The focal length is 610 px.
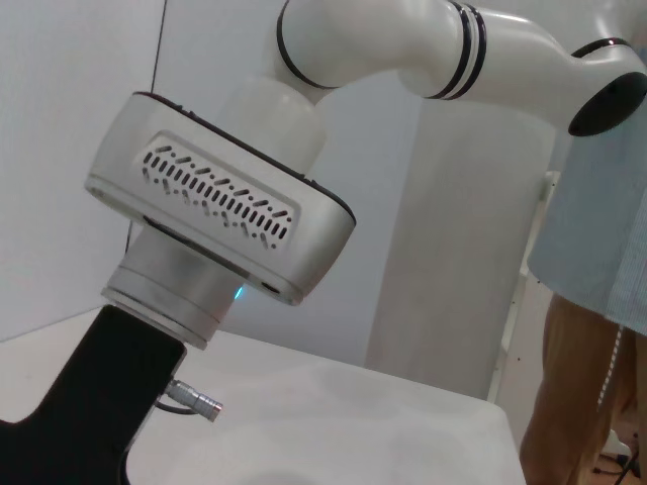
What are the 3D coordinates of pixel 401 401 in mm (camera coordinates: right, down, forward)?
(107, 197, 776)

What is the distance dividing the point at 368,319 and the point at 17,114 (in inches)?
21.19

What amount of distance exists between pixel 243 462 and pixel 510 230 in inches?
59.51

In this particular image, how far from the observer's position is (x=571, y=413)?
1.181 meters

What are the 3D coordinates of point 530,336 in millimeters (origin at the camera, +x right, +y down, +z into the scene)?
(638, 275, 1854)

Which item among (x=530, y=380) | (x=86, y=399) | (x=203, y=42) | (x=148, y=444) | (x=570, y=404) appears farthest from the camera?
(x=530, y=380)

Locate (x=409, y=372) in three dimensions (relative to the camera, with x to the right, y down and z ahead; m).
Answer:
(0.298, 0.409, 1.981)

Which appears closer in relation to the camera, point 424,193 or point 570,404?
point 570,404

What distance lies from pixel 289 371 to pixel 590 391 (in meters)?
0.657

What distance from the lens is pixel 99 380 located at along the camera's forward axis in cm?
29.1

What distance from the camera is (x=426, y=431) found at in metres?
0.703

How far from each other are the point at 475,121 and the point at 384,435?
1.355 metres

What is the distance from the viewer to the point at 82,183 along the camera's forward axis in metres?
0.764

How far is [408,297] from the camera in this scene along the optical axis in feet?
6.344

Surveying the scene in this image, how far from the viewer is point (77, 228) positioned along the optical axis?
2.548ft

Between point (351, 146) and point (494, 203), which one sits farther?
point (494, 203)

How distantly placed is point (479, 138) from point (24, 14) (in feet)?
4.790

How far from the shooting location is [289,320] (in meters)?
0.919

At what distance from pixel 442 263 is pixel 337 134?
111.7 centimetres

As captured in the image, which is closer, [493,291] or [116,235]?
[116,235]

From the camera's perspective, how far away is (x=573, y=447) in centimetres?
120.0

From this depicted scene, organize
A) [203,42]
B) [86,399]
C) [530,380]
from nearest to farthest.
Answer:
[86,399], [203,42], [530,380]

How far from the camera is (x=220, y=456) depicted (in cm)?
55.6
